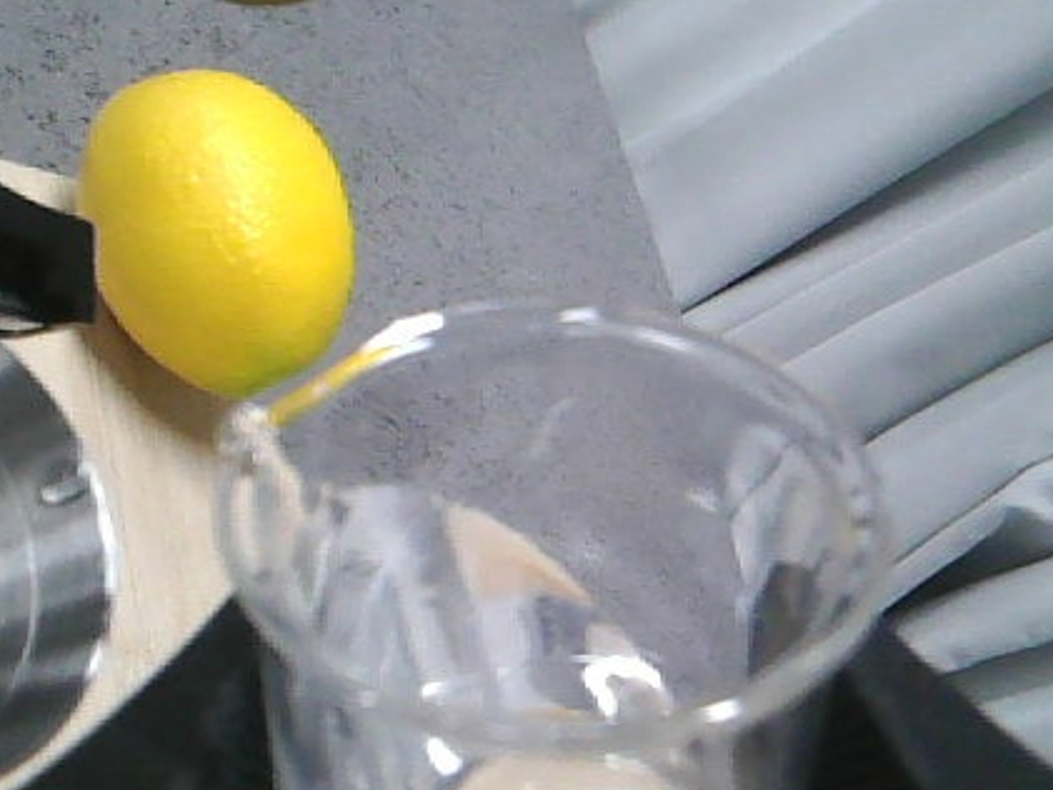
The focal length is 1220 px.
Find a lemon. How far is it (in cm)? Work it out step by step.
Position in the image: (213, 203)
Endpoints: (178, 74), (261, 386)
Span in the image = √((261 - 178)² + (386 - 74)²) = 323 px
True span ≈ 8.0 cm
Depth = focal length · true span / span in the image = 1220 · 8.0 / 323 = 30.2 cm
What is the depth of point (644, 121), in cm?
70.7
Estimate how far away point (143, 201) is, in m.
0.29
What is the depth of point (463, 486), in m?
0.12
